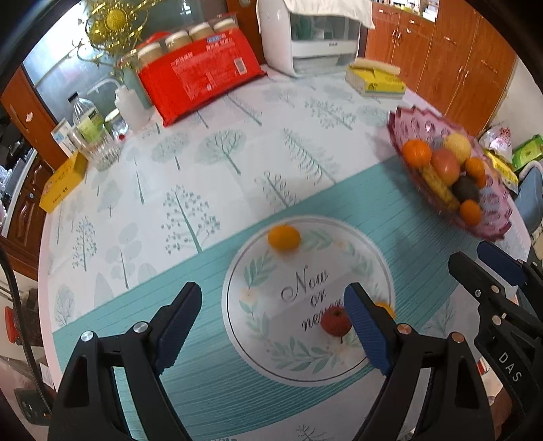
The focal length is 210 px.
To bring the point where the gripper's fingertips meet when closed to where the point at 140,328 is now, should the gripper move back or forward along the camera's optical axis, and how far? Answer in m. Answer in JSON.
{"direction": "back", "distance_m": 0.063}

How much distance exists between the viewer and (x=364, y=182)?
0.28 m

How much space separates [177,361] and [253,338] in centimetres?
10.1

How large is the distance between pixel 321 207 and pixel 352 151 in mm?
129

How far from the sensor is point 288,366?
19.1 cm

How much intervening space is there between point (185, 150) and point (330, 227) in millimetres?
287

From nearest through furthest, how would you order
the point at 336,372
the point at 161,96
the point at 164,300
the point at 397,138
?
the point at 336,372, the point at 164,300, the point at 397,138, the point at 161,96

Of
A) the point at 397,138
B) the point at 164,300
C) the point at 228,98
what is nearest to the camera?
the point at 164,300

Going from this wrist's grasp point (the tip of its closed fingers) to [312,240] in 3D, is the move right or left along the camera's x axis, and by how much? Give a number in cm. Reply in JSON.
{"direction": "right", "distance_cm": 5.2}

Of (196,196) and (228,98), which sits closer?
(196,196)

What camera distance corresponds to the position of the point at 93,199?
1.070 feet

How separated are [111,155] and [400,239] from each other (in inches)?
23.06

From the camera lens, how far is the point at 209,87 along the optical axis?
37.0 cm

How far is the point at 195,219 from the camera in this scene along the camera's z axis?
277 millimetres

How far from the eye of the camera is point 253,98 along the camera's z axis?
404mm

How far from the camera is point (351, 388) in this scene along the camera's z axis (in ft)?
0.56

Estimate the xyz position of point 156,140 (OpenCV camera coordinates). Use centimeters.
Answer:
(-24.6, -19.5, 37.5)

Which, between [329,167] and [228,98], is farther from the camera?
[228,98]

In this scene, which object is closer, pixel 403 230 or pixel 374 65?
pixel 403 230

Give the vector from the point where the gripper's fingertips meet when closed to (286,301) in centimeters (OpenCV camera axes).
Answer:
(1.8, 4.4, 9.2)

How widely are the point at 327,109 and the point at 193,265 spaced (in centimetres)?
38.4

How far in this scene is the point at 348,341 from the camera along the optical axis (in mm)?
196

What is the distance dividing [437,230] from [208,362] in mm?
356

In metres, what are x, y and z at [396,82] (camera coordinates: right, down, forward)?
(0.315, -0.370, 0.351)

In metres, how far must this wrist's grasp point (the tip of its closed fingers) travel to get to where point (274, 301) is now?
0.10

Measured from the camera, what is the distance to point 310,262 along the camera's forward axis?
0.787 ft

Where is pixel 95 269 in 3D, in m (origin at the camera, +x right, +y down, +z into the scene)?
(-0.294, 0.065, 0.255)
